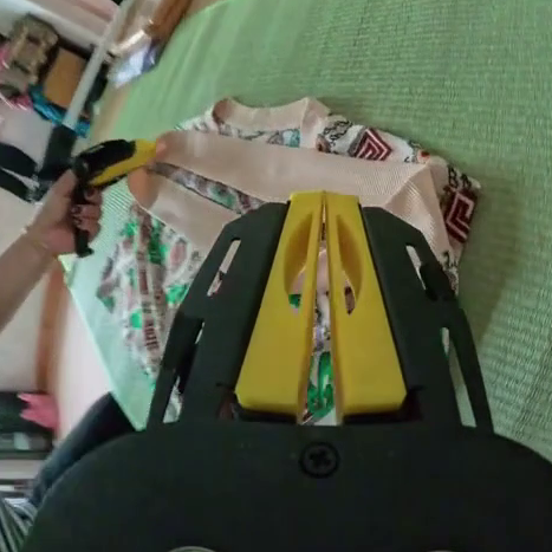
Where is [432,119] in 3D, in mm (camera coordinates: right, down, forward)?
(120, -117, 216)

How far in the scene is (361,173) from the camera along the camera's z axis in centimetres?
24.4

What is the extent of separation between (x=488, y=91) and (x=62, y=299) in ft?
12.155

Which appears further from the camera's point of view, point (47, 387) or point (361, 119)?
point (47, 387)

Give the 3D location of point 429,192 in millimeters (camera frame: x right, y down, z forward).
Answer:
(101, -53, 197)

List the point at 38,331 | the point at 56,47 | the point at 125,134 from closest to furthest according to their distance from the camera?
the point at 125,134
the point at 56,47
the point at 38,331

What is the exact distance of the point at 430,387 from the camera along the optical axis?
0.063 metres

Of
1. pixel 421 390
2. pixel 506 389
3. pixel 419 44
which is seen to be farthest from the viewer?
pixel 419 44

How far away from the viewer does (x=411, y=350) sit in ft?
0.227

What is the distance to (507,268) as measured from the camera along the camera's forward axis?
0.175m

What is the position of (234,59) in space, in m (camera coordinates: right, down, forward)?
(-0.070, -0.313, 0.420)

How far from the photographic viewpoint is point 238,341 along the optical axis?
0.246 ft

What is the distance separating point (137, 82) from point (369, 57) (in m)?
0.708

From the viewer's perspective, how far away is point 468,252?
0.194 metres

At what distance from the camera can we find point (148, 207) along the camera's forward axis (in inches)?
19.41

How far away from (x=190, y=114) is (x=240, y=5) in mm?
213

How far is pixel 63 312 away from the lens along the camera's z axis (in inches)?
116.58

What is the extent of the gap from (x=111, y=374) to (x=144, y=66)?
68.3cm

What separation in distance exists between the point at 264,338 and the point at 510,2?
0.308 metres

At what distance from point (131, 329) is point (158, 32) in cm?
65.0

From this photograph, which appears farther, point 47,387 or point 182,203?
point 47,387

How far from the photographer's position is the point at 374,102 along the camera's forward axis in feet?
0.837
